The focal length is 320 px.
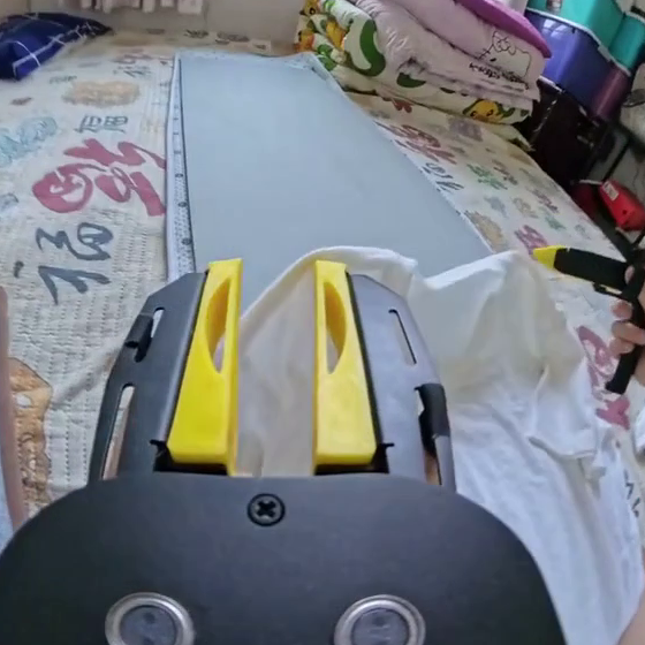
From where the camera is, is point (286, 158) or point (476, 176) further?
point (476, 176)

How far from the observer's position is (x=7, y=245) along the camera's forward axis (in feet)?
0.785

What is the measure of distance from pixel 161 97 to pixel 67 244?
1.577ft

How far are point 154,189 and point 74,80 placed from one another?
21.57 inches

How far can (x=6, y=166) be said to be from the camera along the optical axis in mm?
281

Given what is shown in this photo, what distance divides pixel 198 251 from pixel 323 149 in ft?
1.166

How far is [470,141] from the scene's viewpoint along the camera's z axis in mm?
963

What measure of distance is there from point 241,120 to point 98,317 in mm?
463

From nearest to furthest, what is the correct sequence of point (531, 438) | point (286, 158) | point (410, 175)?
point (531, 438)
point (286, 158)
point (410, 175)

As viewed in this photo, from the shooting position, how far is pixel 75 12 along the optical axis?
2.110 feet

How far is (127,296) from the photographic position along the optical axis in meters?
0.283

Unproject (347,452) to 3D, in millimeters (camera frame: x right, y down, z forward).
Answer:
(6, 28, 69)

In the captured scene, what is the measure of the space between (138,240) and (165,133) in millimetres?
271

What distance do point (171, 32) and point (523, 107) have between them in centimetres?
160.3

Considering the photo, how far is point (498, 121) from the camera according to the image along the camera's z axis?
43.34 inches

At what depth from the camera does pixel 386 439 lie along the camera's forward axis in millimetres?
72

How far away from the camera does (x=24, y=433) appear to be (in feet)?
0.599

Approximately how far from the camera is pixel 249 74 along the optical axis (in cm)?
70.8

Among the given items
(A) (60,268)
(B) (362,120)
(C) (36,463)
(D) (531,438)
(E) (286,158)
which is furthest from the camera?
(B) (362,120)

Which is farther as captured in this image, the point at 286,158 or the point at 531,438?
the point at 286,158

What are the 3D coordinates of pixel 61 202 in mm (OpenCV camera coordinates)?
(-322, -137, 295)

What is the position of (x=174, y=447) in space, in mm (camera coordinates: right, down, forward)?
(-31, 28, 64)

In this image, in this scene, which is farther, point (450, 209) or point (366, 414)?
point (450, 209)
